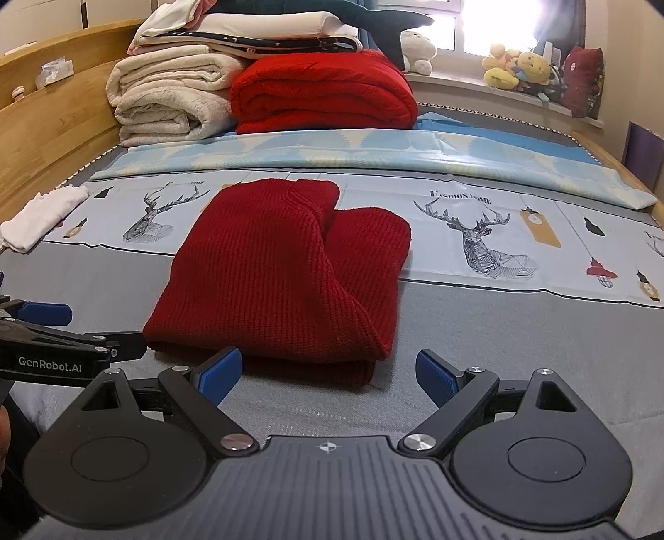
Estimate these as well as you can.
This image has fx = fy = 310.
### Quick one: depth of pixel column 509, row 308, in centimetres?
34.3 centimetres

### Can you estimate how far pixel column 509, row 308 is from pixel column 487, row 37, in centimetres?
214.1 centimetres

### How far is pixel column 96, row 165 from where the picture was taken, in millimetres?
887 millimetres

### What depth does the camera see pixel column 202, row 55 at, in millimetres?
777 millimetres

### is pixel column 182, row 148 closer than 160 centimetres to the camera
yes

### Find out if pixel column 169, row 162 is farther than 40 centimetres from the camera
yes

